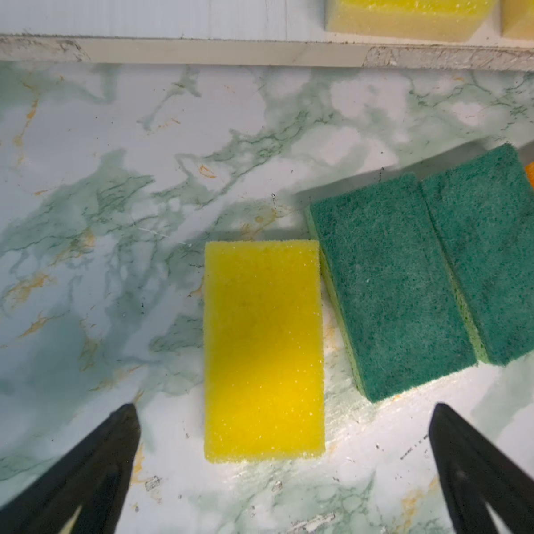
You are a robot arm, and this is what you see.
Which side should I shove the green sponge near column 523, row 305 from, right or left, so it slides out of the frame across the closer side edge?
Answer: left
Tapping the yellow sponge near column 262, row 277 on its left side as the camera sees it: will that move the yellow sponge near column 262, row 277 away from the green sponge near column 523, row 305?
Answer: no
